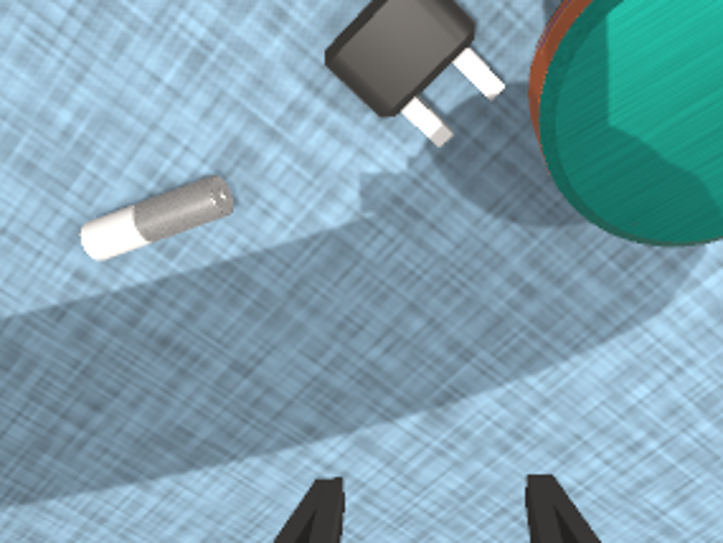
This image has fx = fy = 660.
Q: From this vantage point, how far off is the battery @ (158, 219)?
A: I'd say 22.4 centimeters.
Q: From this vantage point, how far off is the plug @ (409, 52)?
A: I'd say 18.1 centimeters.
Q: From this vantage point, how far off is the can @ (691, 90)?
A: I'd say 15.9 centimeters.
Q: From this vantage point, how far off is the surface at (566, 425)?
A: I'd say 27.0 centimeters.
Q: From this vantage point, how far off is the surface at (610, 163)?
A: I'd say 17.3 centimeters.
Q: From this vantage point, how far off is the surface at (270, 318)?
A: I'd say 25.8 centimeters.
